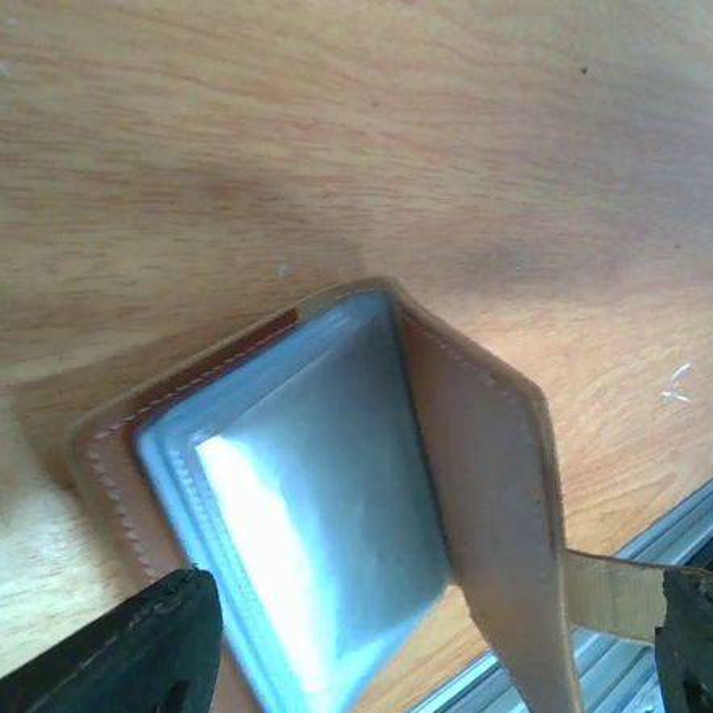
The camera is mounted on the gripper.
What planar nudge makes the fingers point straight at the brown card holder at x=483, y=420 (cm)?

right 0.9, up 1.1

Distance from the jaw tips to the brown card holder along the approach axis (cm)?

3.8

